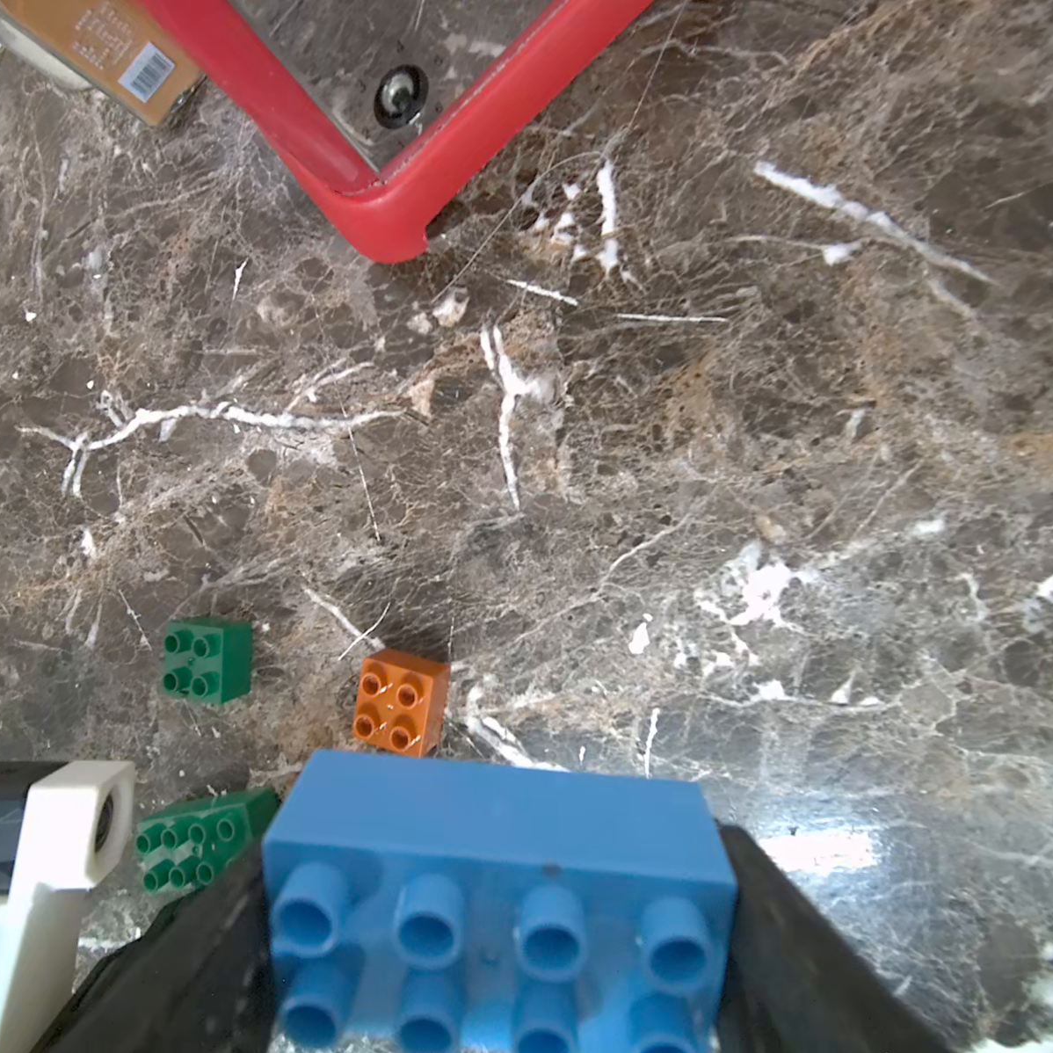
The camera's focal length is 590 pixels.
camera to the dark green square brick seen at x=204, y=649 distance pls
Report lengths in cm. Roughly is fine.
26 cm

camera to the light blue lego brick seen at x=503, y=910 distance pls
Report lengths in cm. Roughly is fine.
8 cm

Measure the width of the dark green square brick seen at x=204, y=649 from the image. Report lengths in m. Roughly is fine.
0.04 m

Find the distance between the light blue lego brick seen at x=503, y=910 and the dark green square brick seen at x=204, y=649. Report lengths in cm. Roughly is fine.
23 cm

